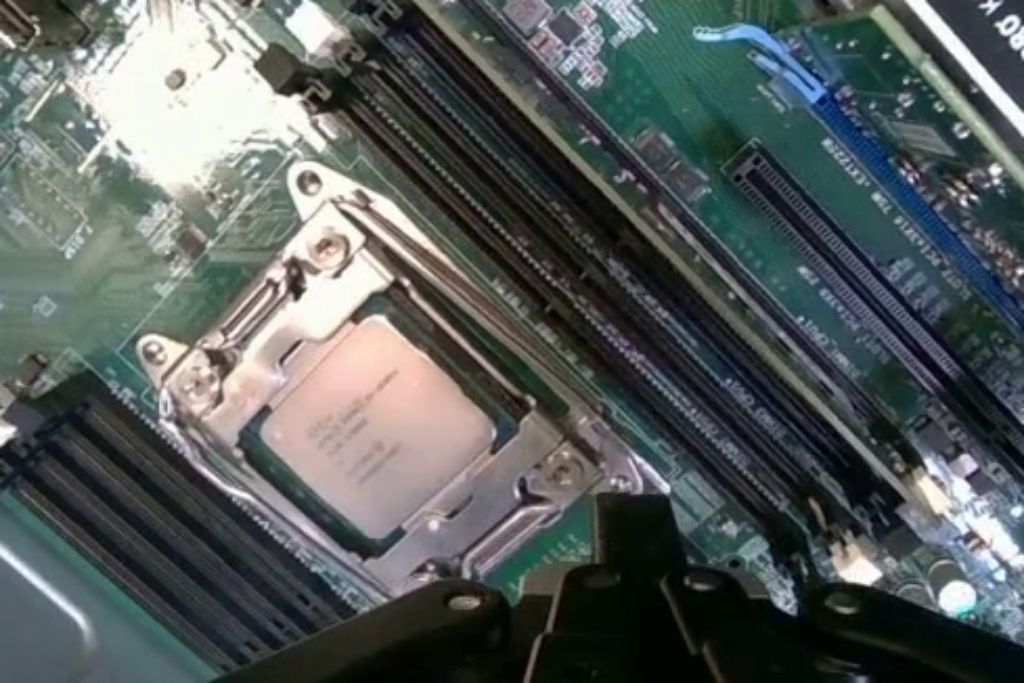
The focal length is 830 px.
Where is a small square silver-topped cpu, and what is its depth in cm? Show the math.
Position in the image: (375, 430)
Edges: (317, 369), (438, 491)
Apparent size = √((438 - 317)² + (491 - 369)²) = 172 px
Physical size ≈ 3.8 cm
Depth = focal length × physical size / apparent size = 830 × 3.8 / 172 = 18.3 cm
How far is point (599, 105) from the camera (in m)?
0.165
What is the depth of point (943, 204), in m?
0.141
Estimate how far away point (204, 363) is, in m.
0.182
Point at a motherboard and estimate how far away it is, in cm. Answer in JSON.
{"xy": [428, 147], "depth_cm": 16.7}
